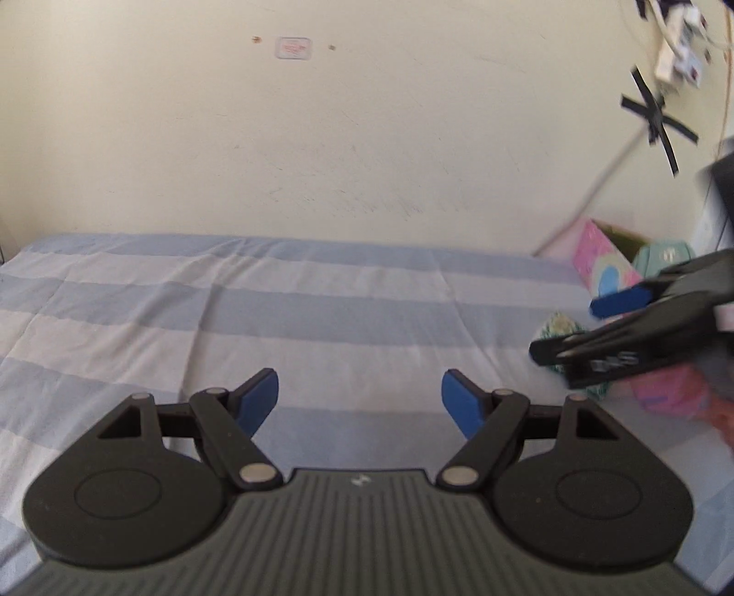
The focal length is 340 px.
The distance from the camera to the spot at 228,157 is 327 millimetres.
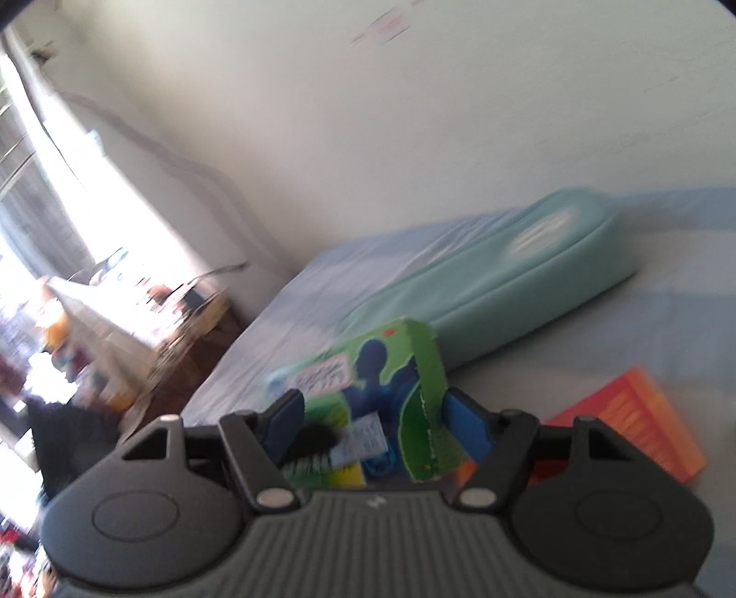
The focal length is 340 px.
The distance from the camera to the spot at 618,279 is 155 millimetres.
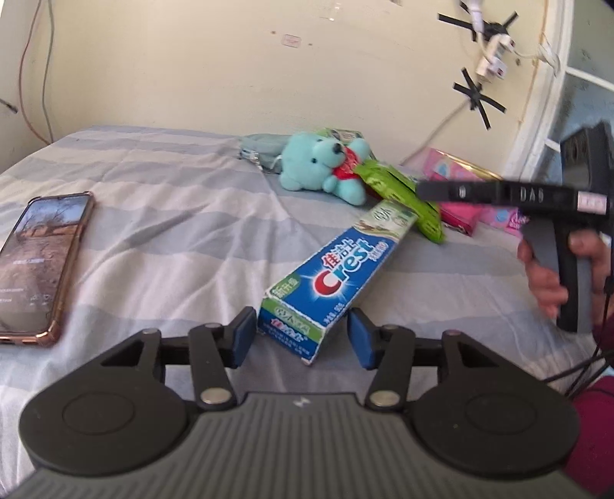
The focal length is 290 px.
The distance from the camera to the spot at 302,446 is 46 millimetres.
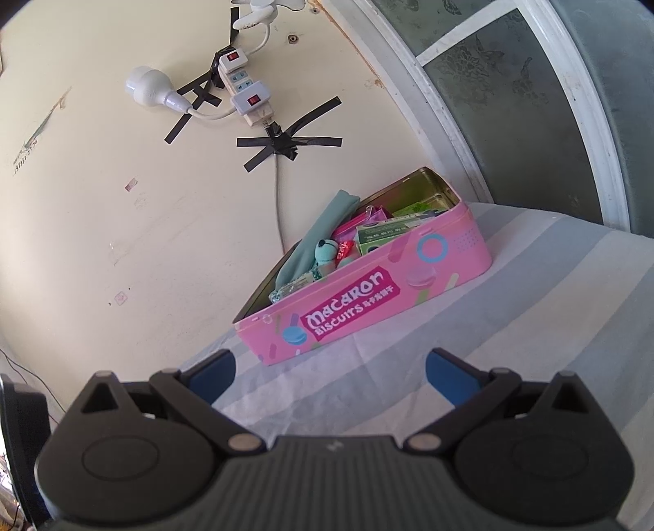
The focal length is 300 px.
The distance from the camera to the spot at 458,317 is 244 millimetres.
